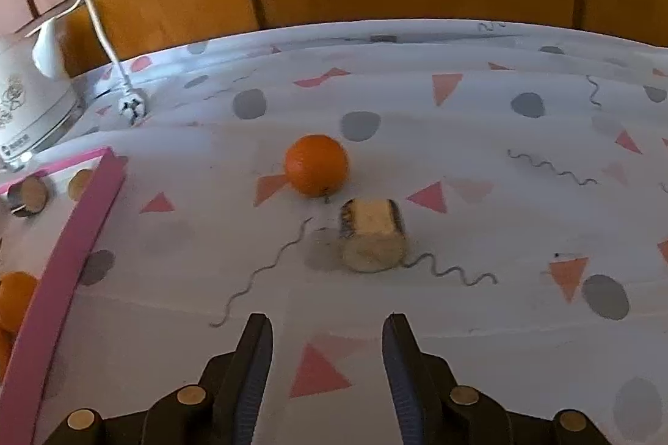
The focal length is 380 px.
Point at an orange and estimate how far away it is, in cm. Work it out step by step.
Pixel: (315, 162)
Endpoints: (284, 168), (348, 162)
Span in pixels = √((348 − 284)² + (168 − 162)²) = 64 px
Physical span ≈ 3.8 cm
Depth = focal length × physical span ÷ span in pixels = 380 × 3.8 ÷ 64 = 22.6 cm
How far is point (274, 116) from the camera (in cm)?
30.1
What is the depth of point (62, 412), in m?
0.145
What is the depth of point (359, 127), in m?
0.273
